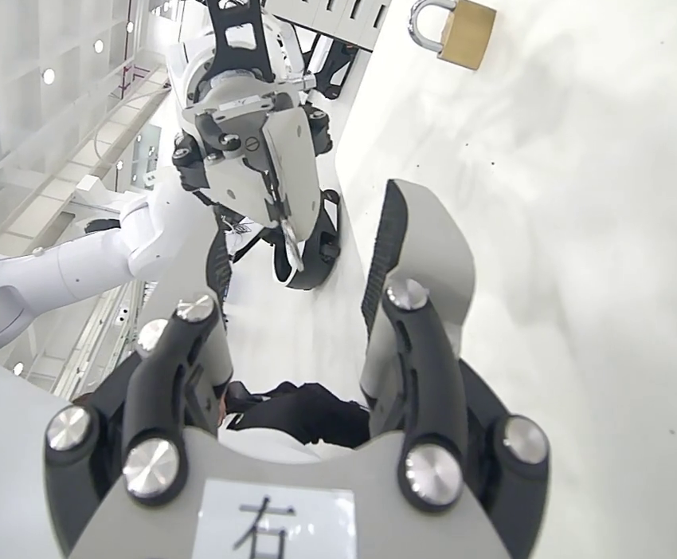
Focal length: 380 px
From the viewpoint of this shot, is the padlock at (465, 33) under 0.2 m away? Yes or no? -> no
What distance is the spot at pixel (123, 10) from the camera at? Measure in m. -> about 4.61 m
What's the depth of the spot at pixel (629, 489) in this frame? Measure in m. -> about 0.15 m
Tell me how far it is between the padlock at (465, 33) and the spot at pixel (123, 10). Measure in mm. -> about 6640 mm
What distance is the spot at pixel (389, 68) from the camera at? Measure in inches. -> about 18 in
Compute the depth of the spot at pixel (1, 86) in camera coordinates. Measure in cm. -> about 316 cm
